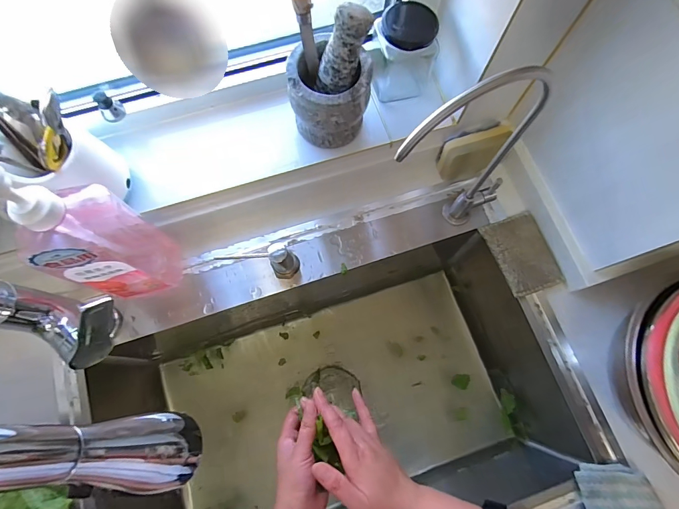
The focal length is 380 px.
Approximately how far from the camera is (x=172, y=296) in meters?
0.542

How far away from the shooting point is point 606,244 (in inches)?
19.13

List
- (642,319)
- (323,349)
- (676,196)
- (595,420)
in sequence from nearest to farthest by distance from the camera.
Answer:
(676,196)
(642,319)
(595,420)
(323,349)

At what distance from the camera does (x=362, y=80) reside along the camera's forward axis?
0.451 meters

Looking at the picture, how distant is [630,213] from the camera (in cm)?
44.6

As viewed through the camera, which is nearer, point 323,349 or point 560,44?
point 560,44

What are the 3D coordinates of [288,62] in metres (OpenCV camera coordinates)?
(-0.062, -0.232, 0.454)

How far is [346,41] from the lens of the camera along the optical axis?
0.422 metres

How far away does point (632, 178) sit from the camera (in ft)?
1.414

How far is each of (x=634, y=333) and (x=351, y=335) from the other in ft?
2.053

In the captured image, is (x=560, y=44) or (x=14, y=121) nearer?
(x=14, y=121)

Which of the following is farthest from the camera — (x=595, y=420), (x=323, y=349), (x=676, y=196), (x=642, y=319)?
(x=323, y=349)

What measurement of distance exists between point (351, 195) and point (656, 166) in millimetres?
437

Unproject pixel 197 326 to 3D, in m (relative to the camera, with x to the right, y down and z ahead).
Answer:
(-0.267, 0.136, 0.709)

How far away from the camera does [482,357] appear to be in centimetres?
70.0

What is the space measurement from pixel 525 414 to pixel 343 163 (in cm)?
51.6

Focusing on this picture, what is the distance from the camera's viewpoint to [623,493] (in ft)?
1.494

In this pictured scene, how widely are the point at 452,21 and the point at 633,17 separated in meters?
0.207

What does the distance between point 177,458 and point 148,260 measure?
0.289 metres

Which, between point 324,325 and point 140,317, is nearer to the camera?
point 140,317

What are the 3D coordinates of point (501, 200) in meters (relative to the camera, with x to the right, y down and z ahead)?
(0.272, -0.090, 0.629)

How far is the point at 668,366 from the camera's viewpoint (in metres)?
0.406

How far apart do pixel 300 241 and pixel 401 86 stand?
284 millimetres
